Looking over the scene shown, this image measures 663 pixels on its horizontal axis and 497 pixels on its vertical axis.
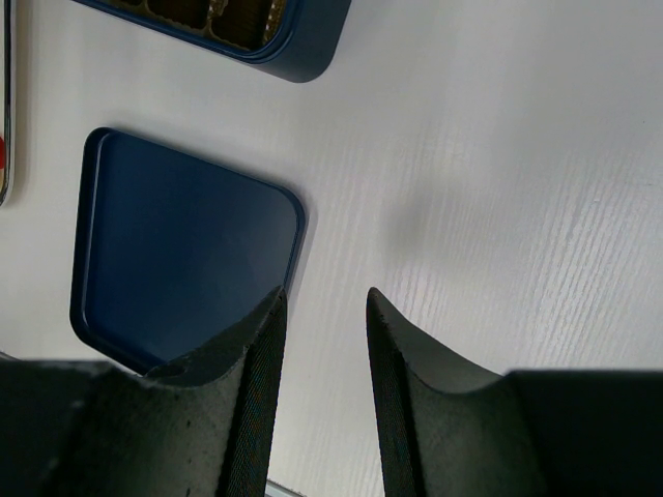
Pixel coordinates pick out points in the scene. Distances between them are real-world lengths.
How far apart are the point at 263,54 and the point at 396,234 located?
0.121 m

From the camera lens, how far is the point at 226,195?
0.278 m

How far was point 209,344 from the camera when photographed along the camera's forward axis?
9.1 cm

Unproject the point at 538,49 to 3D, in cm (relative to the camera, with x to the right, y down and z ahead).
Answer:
(10.3, -9.9, 20.1)

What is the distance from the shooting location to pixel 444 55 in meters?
0.216

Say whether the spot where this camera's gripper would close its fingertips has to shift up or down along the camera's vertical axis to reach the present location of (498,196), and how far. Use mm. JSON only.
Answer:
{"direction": "up", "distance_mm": 46}

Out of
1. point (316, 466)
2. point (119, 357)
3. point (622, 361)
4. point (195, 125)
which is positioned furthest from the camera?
point (119, 357)

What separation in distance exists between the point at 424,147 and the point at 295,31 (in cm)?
9.2

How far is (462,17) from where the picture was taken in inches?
8.25

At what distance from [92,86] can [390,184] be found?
238mm

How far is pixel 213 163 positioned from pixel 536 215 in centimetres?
20.3

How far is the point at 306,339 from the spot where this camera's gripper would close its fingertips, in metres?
0.138

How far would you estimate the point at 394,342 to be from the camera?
3.68 inches

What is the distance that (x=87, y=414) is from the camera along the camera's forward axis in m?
0.032

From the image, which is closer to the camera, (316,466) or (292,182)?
(292,182)

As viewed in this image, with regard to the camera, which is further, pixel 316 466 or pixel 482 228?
pixel 316 466

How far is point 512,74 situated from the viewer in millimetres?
207

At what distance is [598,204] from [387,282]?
11.9 centimetres

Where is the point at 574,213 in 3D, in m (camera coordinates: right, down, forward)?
(0.125, -0.018, 0.209)

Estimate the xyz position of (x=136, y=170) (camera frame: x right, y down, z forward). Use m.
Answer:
(-0.147, -0.058, 0.301)

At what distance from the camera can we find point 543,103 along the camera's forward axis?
20.4 centimetres

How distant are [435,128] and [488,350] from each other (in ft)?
0.432

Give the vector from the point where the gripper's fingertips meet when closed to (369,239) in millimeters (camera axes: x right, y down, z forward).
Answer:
(25, -23, 101)

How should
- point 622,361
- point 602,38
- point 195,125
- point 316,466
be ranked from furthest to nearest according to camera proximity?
point 316,466
point 195,125
point 622,361
point 602,38

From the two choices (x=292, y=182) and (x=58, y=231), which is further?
(x=58, y=231)

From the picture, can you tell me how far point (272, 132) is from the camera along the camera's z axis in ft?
0.849

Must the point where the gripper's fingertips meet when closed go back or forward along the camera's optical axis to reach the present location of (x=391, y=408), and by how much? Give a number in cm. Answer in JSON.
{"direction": "back", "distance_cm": 6.5}
